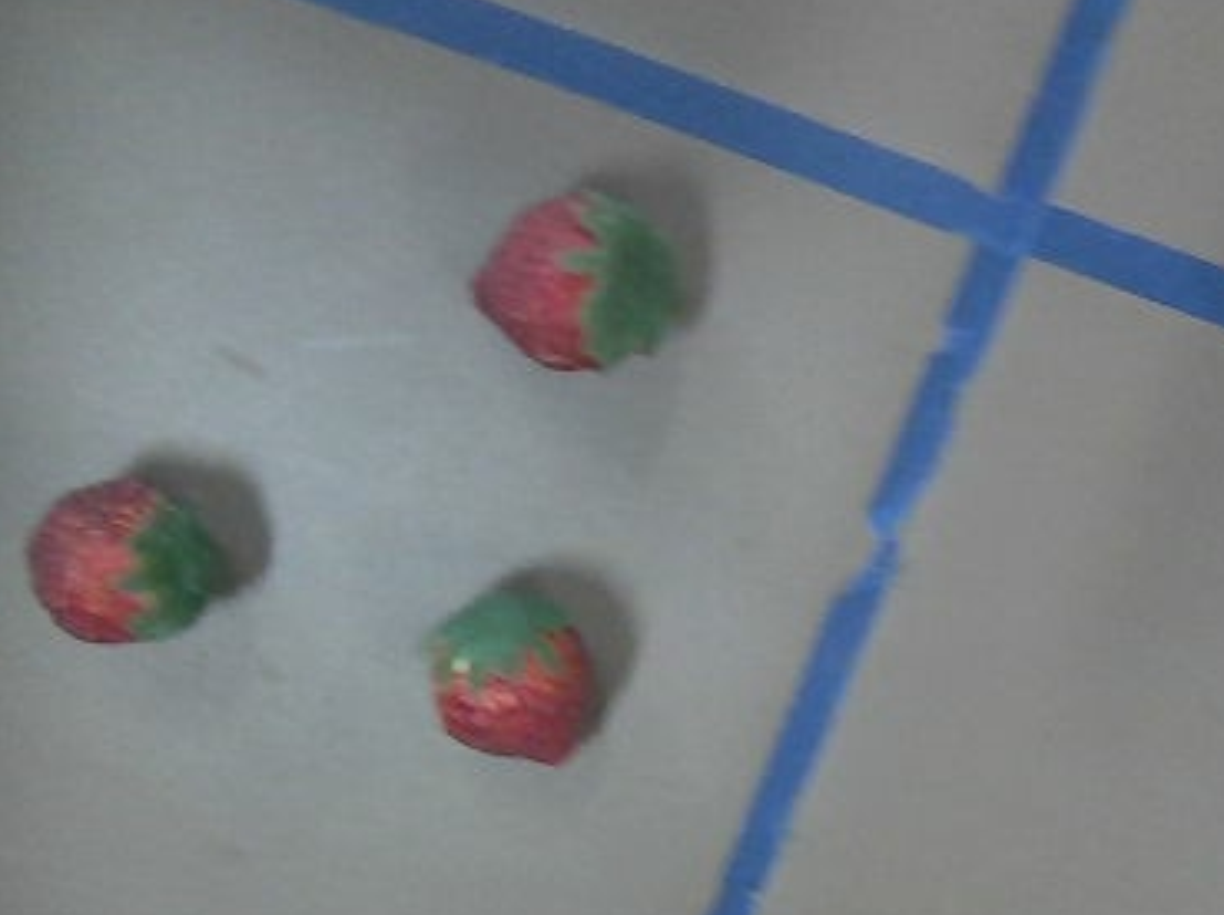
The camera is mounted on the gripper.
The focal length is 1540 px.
The physical width of the strawberry at (575,286) comes out to 0.031m.
The camera sees the strawberry at (575,286) at a depth of 0.257m.
